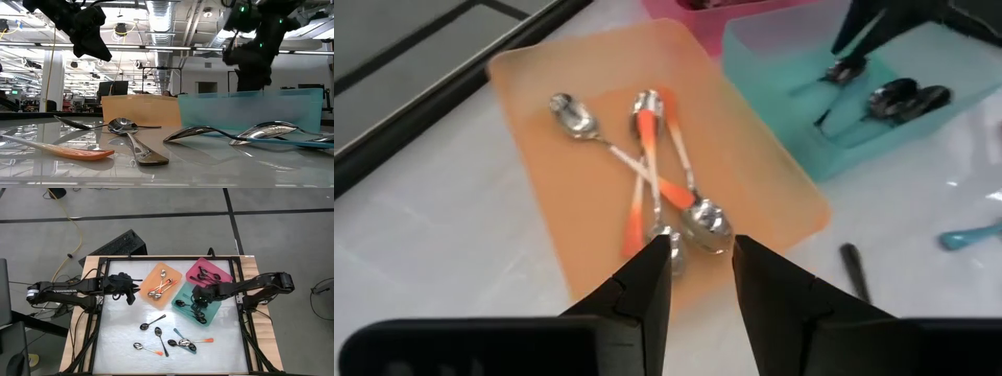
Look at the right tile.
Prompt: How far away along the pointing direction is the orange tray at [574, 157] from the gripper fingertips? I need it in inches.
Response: About 8.3 inches.

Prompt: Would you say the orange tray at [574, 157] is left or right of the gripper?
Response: Left, that's it.

